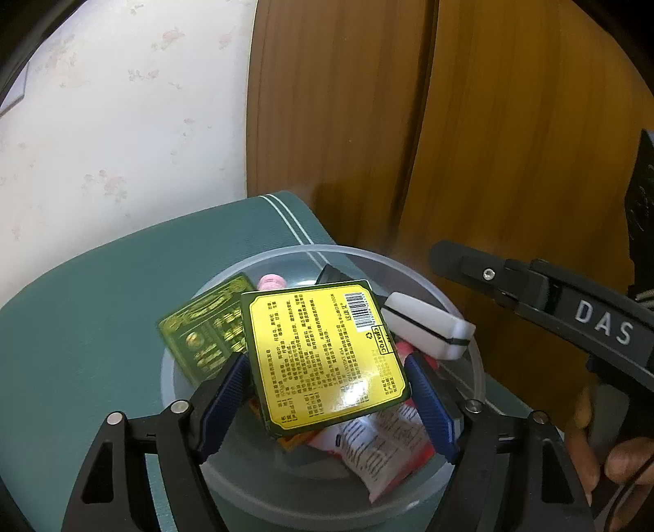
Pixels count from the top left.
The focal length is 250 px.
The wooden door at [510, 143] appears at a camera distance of 137 millimetres.
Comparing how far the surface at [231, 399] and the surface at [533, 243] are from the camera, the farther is the surface at [533, 243].
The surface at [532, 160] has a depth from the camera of 130 millimetres.
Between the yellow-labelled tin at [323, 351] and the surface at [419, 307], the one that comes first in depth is the yellow-labelled tin at [323, 351].
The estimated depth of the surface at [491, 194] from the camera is 171 millimetres.
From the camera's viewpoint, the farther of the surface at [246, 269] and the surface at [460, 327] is the surface at [246, 269].
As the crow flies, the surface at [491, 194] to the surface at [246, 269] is 213 millimetres.
